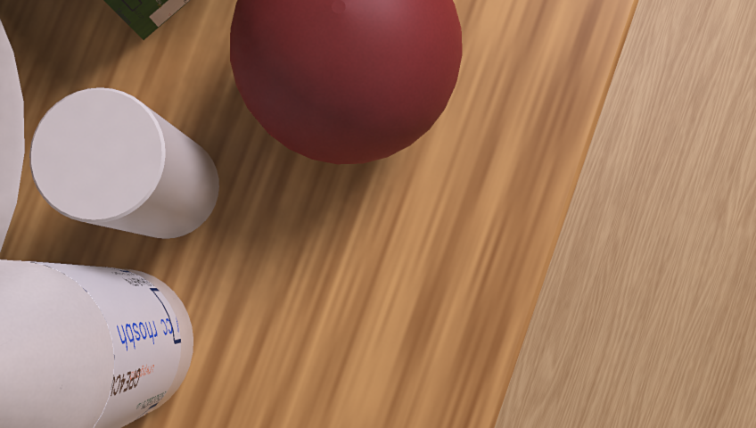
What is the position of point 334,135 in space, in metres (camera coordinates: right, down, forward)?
(-0.011, -0.021, 0.203)

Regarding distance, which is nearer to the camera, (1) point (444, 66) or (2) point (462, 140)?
(1) point (444, 66)

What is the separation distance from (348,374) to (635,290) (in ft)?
2.912

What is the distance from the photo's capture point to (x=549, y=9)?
10.10 inches

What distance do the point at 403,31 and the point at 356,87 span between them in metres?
0.018

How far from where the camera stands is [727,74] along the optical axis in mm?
1081

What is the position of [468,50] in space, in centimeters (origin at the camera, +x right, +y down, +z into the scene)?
(3.0, -5.5, 25.6)

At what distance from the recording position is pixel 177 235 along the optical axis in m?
0.248

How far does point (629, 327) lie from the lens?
1049mm

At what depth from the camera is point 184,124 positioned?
0.836 feet

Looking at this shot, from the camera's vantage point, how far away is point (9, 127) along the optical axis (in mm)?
240

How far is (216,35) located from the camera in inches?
10.14

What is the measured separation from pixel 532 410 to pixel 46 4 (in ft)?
2.986

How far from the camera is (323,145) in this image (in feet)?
0.680

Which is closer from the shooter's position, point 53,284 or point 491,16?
point 53,284

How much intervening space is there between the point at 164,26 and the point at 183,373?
4.54 inches

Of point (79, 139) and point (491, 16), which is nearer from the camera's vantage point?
point (79, 139)
